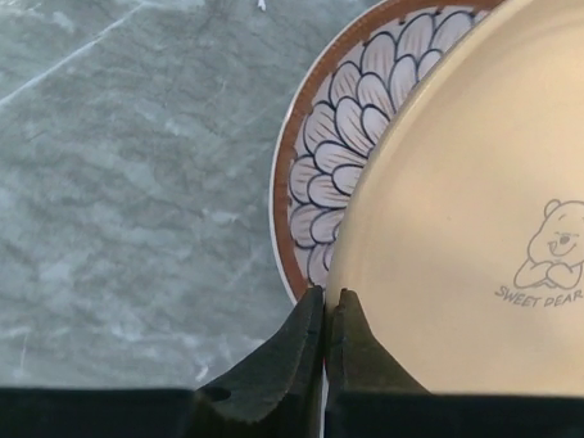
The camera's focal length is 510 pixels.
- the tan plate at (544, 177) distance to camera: 0.160m
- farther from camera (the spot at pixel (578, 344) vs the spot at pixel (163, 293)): the spot at pixel (163, 293)
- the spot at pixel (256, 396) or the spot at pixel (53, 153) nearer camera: the spot at pixel (256, 396)
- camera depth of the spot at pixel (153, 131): 0.239m
